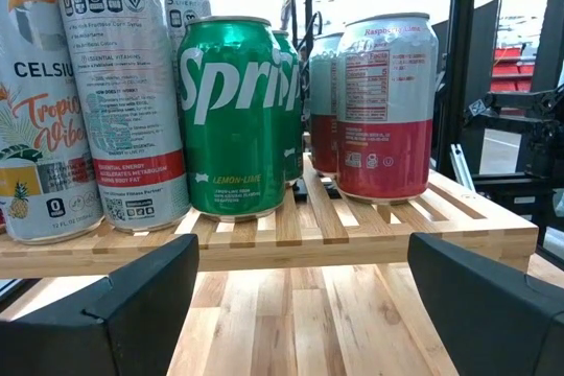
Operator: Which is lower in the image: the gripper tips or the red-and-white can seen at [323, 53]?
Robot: In the image, the gripper tips appear lower than the red-and-white can seen at [323, 53].
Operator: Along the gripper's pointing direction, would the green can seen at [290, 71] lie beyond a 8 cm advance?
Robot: Yep
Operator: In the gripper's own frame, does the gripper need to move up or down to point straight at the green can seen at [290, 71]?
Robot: It's up.
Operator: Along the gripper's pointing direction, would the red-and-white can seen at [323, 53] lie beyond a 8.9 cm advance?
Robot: Yep
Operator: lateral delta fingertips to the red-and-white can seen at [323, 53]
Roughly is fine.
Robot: It's 3 cm right.
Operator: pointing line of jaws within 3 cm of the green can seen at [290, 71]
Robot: Nope
